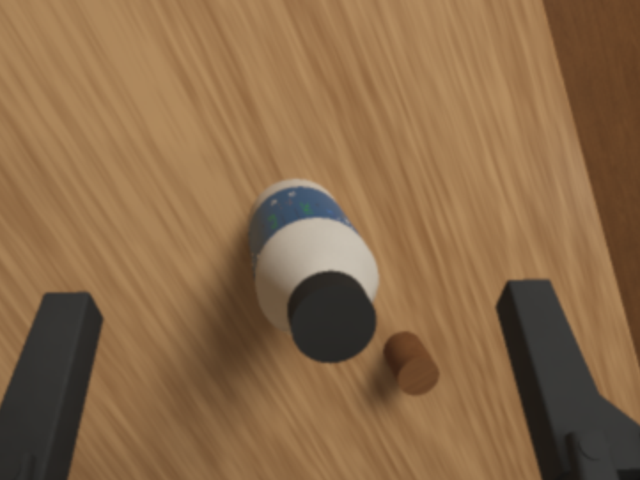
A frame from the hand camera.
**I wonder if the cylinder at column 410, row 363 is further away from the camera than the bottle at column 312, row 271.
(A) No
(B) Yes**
B

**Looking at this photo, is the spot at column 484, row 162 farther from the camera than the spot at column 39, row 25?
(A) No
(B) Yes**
B

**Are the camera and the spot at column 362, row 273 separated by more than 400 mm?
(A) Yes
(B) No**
B

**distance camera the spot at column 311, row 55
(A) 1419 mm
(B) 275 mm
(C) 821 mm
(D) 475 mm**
B

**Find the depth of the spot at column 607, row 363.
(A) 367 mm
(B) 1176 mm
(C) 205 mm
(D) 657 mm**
A

